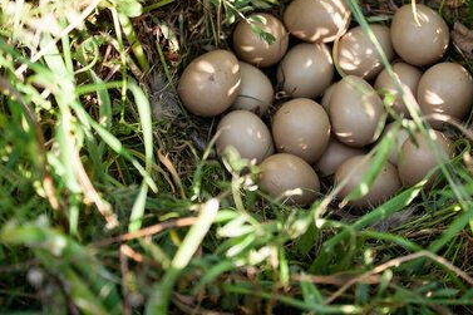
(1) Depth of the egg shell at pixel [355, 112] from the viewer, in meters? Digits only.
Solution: 0.762
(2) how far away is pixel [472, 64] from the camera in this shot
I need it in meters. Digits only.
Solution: 0.798
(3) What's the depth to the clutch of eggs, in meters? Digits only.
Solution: 0.776
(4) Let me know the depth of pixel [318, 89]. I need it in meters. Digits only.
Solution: 0.800
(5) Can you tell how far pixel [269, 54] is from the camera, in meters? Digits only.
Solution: 0.790
